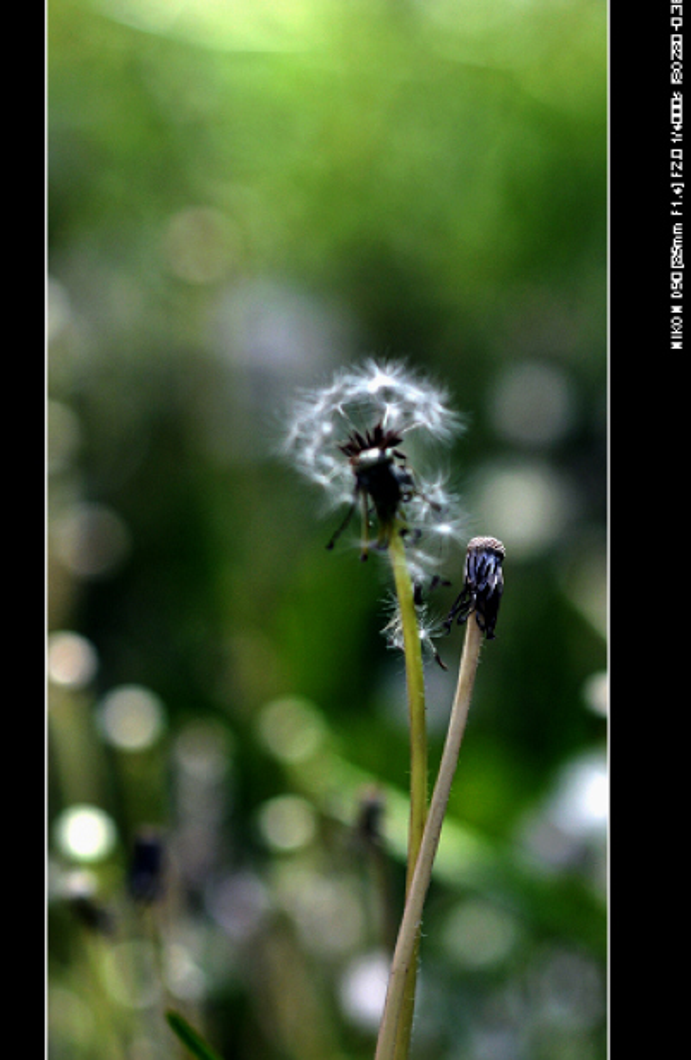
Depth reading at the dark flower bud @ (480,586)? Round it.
roughly 12 inches
